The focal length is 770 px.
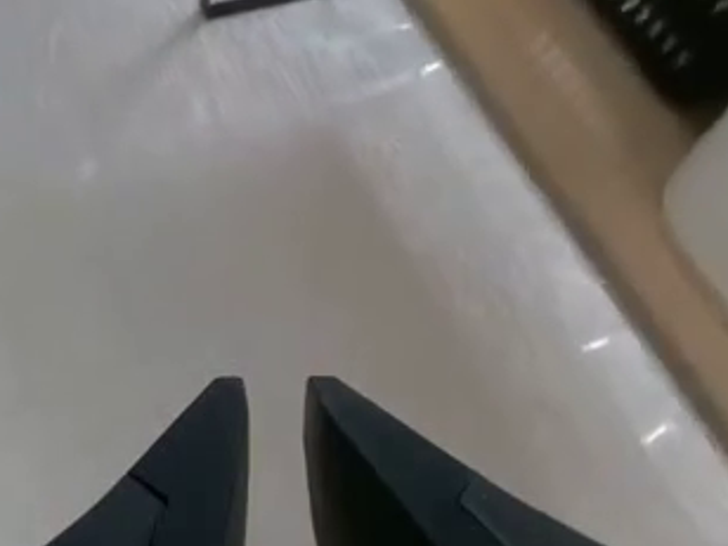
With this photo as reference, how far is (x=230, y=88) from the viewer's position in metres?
0.442

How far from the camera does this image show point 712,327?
24.5 cm

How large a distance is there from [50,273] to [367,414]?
30.2 cm

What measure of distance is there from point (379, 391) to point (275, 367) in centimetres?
5.2

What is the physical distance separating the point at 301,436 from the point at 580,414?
14.3 cm

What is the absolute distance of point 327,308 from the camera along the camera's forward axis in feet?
1.278

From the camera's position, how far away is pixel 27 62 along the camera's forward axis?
41.1cm

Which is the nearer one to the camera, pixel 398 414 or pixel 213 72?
pixel 398 414

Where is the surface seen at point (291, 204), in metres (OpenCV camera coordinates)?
(-0.040, -0.037, 0.414)

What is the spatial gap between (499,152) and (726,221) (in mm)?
245

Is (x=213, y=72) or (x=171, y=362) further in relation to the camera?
(x=213, y=72)

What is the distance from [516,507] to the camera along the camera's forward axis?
0.073 m

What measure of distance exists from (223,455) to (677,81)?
0.251 metres

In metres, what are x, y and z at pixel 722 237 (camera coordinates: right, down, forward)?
(0.100, -0.010, 0.241)

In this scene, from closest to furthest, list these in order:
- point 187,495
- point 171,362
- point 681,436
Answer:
point 187,495
point 171,362
point 681,436

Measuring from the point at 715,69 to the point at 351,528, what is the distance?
232 millimetres

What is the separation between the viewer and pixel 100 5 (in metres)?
0.447

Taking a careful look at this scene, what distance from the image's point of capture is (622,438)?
0.403 meters

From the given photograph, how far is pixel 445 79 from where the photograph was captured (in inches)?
19.44

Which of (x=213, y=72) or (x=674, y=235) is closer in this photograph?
(x=674, y=235)

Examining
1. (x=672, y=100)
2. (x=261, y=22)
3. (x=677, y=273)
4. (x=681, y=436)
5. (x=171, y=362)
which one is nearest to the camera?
(x=677, y=273)

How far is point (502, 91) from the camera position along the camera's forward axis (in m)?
0.274

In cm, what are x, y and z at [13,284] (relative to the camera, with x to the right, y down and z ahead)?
(-16.8, 0.5, 34.5)
